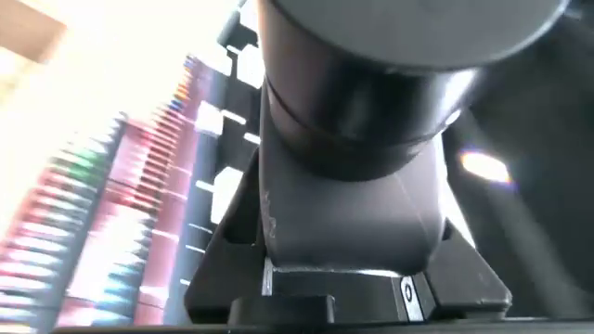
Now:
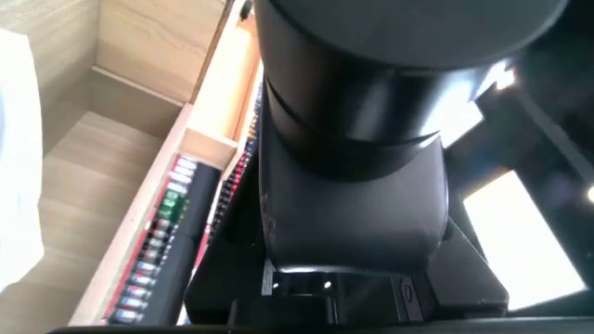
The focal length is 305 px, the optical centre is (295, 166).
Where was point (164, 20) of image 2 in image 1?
out of view
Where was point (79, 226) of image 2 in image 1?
out of view
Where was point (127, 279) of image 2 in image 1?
[14, 227]
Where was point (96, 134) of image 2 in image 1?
out of view
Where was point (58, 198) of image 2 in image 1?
out of view
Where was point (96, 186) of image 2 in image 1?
out of view
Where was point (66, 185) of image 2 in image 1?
out of view
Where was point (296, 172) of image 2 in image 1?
on the gripper
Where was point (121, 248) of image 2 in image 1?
out of view
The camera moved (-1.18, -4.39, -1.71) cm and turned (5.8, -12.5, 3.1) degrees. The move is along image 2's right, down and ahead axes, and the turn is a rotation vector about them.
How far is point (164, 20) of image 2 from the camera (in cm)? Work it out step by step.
In image 1: out of view, so can't triangulate
Estimated depth ≈ 67.1 cm
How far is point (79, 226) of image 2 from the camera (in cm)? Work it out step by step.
In image 1: out of view, so can't triangulate
Estimated depth ≈ 58.8 cm
